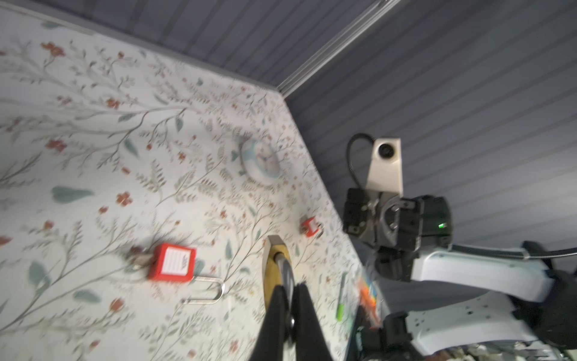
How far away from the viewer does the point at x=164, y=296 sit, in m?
0.245 meters.
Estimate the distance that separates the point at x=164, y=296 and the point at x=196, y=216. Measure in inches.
4.2 inches.
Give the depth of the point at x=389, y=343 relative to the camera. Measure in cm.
46.0 centimeters.
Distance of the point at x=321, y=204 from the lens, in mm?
694 millimeters.
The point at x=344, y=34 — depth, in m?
0.679 meters.
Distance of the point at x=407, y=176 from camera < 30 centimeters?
No.
